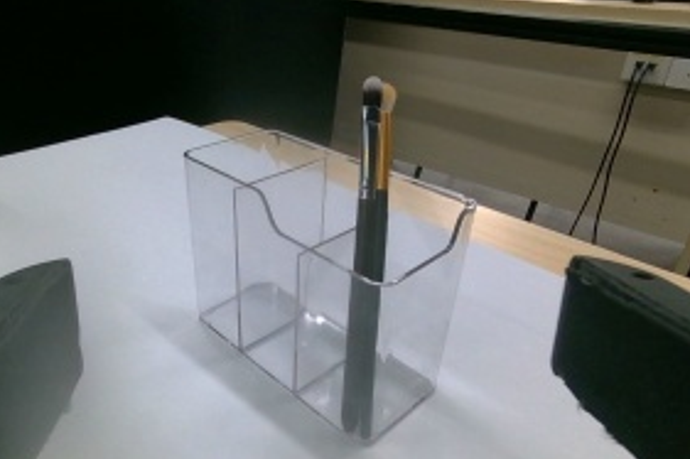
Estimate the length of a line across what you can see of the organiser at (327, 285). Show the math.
Physical size ≈ 15.7 cm
Edge pixels: (248, 137), (432, 392)
Size in pixels = √((432 − 248)² + (392 − 137)²) = 314 px
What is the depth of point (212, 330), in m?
0.299
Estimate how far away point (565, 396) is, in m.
0.254
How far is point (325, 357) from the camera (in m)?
0.222
